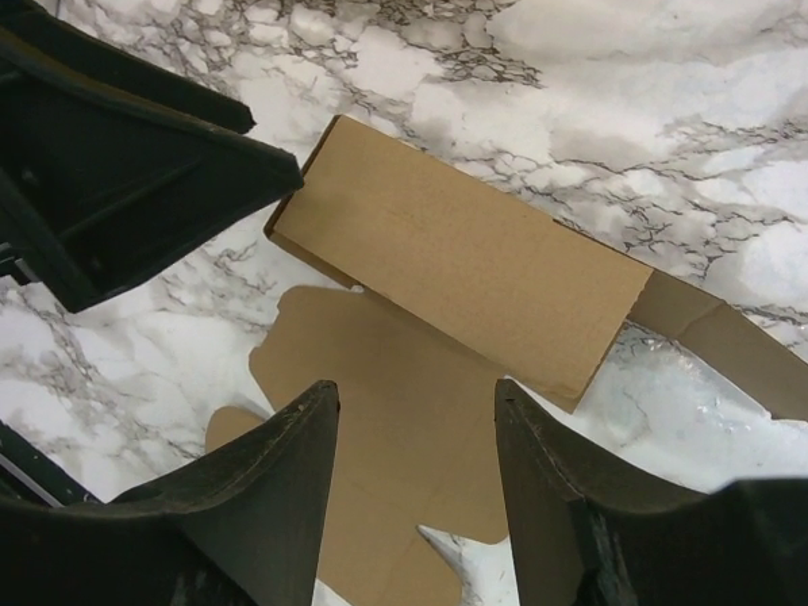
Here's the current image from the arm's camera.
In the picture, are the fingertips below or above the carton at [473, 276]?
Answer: Below
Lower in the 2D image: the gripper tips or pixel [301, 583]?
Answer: Pixel [301, 583]
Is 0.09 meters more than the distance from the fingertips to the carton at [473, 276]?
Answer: Yes
